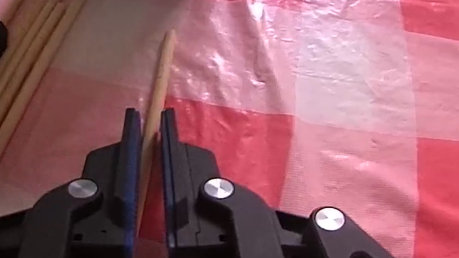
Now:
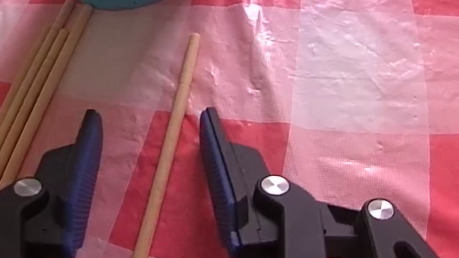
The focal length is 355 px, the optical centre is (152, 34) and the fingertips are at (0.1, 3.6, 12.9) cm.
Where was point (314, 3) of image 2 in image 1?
[314, 8]
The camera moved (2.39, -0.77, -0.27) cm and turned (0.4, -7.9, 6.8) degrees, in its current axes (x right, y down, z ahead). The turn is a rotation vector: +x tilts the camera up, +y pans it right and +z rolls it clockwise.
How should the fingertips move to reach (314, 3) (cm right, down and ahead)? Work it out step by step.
In image 1: (314, 8)
Lens distortion: noticeable, but triangulation still works here
With the camera's turn undone = (314, 8) rotated by (-0.4, 7.9, -6.8) degrees = (373, -15)
Disparity in x = 373 − 314 = 59 px
Pixels from centre = 373 − 152 = 221 px
Depth = (focal length × move right − pixels from centre × move ahead) ÷ disparity = (355 × 2.39 − 221 × (-0.27)) ÷ 59 = (848.45 − (-59.67)) ÷ 59 = 908.12 ÷ 59 = 15.4 cm
Right of the camera ≈ 7.6 cm
Down from the camera ≈ -1.5 cm
Offset = (right, down, depth) − fingertips = (7.6, -1.5, 15.4) − (0.1, 3.6, 12.9) = (7.5, -5.1, 2.5) cm
Is that point where the fingertips would close? no
